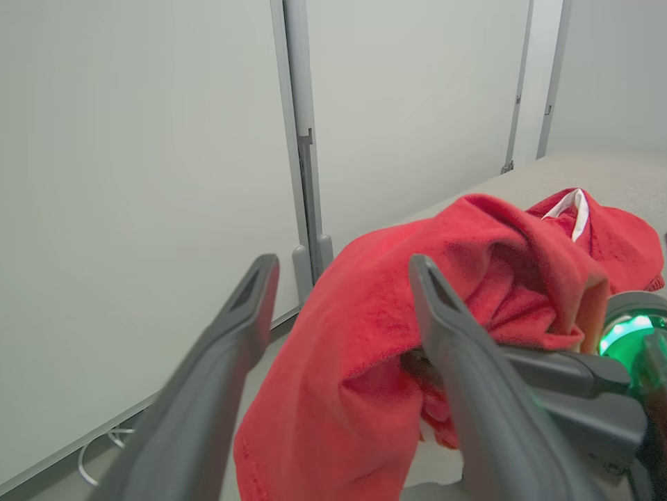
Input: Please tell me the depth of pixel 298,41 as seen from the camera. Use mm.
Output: 644 mm
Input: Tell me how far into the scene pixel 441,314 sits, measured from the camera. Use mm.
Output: 76 mm
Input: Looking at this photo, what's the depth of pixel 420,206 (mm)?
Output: 1115 mm
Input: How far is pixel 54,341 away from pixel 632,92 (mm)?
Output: 1585 mm
